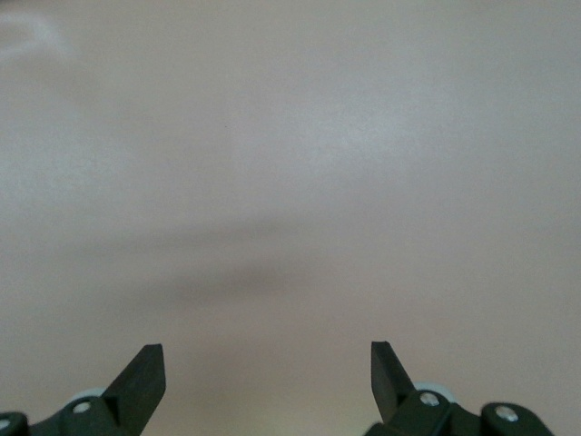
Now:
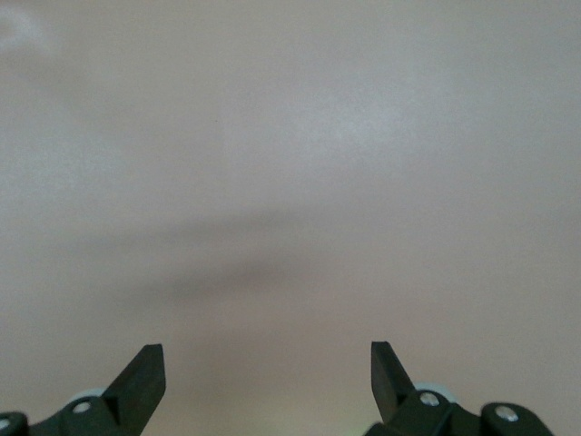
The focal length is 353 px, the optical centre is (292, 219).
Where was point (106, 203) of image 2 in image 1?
[116, 204]
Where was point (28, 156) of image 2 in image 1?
[41, 157]
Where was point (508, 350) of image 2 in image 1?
[508, 356]
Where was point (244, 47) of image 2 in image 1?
[255, 56]
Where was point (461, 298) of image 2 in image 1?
[462, 304]
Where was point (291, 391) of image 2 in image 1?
[294, 393]
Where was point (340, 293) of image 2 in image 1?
[344, 297]
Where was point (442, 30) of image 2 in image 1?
[447, 43]
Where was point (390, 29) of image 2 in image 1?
[397, 41]
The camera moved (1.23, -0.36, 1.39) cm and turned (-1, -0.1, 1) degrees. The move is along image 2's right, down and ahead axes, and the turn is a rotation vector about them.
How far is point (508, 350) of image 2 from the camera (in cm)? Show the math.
Match in image 1: (508, 356)
Lens distortion: small
With the camera's turn undone = (508, 356) rotated by (1, 0.1, -1) degrees = (510, 345)
Parallax in y = 345 - 350 = -5 px, too small to triangulate
Depth by eye ≈ 66.7 cm
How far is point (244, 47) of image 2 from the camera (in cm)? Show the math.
Match in image 1: (255, 56)
Lens distortion: small
With the camera's turn undone = (255, 56) rotated by (1, 0.1, -1) degrees = (252, 49)
Parallax in x = 252 - 244 = 8 px, too small to triangulate
Depth by eye ≈ 59.9 cm
